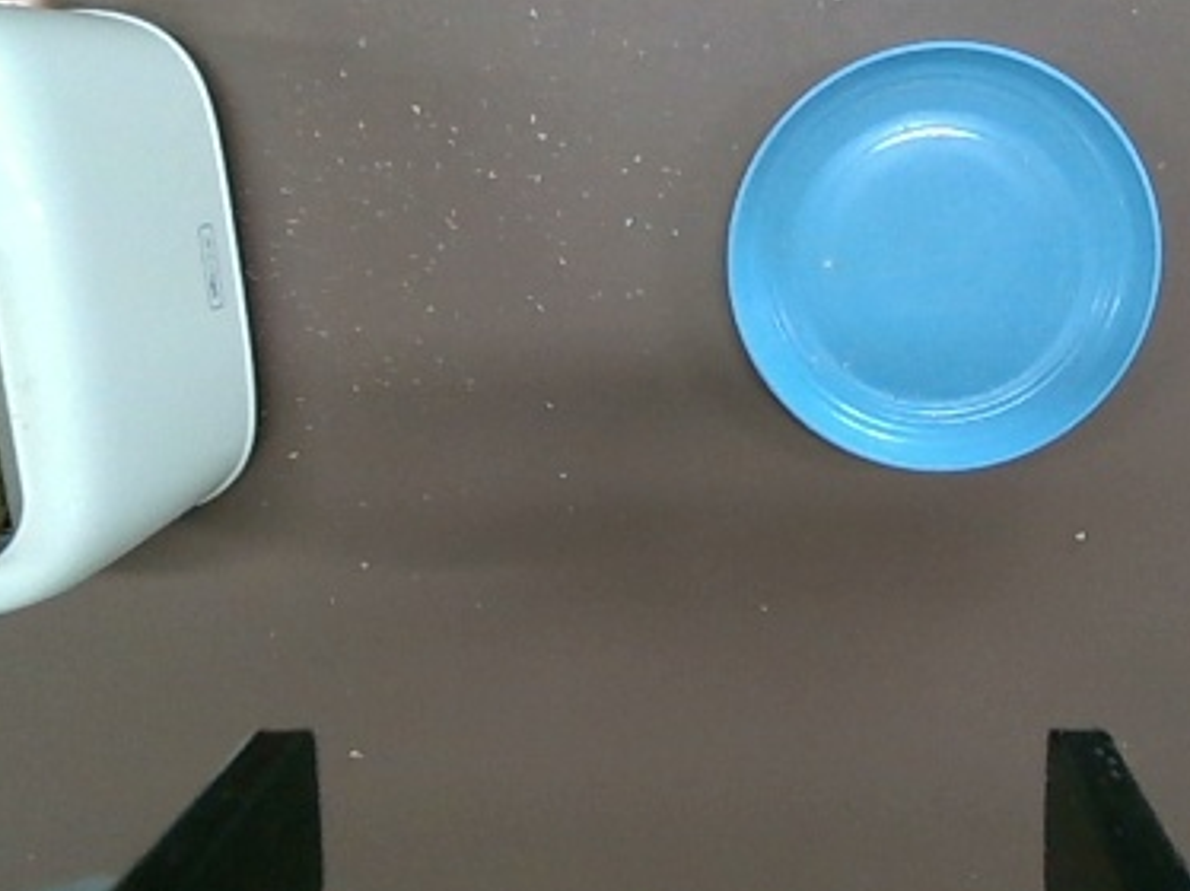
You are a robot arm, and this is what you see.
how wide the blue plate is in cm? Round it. about 20 centimetres
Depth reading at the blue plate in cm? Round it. about 58 centimetres
